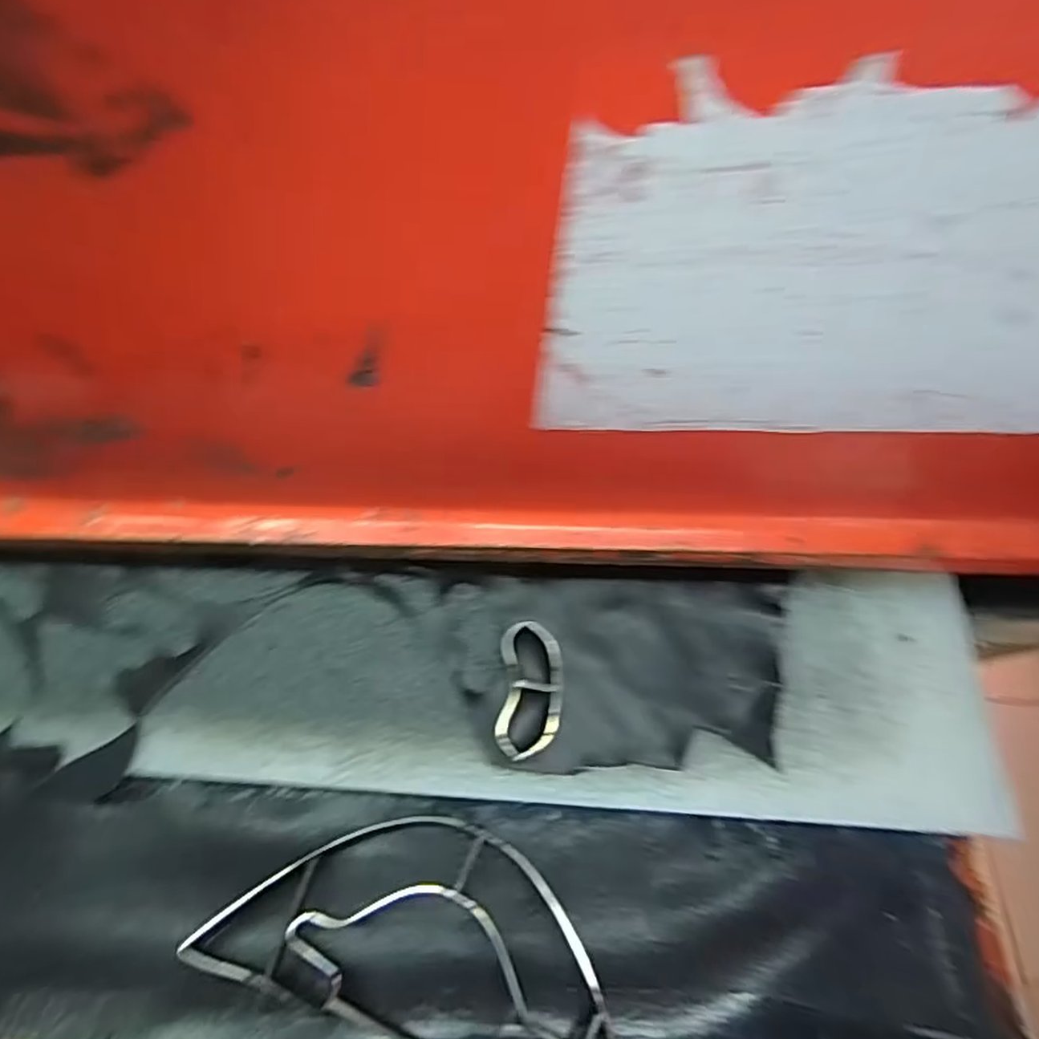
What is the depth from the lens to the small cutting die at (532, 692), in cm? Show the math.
Edge pixels: (534, 621), (523, 764)
Actual span across the line of sight: about 9.0 cm
Span in pixels = sqrt((534 - 523)^2 + (764 - 621)^2) = 143 px
Focal length: about 630 px
Distance = focal length * actual span / span in pixels = 630 * 9.0 / 143 = 39.7 cm
